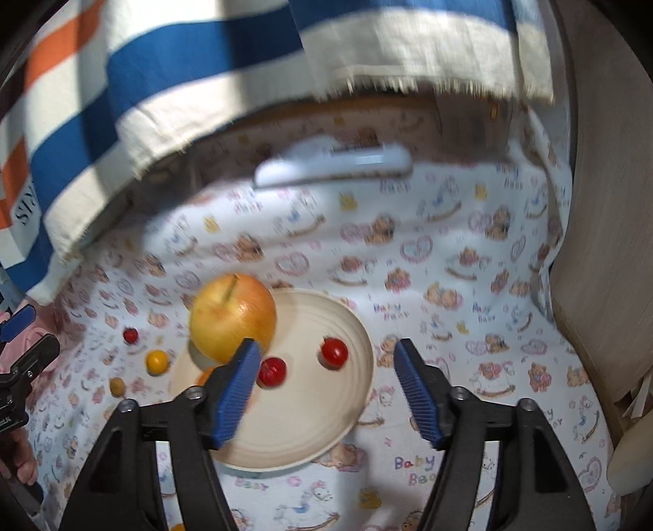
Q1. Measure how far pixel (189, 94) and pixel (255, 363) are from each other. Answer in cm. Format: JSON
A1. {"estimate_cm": 19.3}

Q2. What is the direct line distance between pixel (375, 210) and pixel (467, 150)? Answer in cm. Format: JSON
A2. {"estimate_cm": 12.3}

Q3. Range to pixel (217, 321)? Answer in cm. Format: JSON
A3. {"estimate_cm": 19.1}

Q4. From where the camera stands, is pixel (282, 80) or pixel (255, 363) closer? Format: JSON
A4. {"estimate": "pixel (255, 363)"}

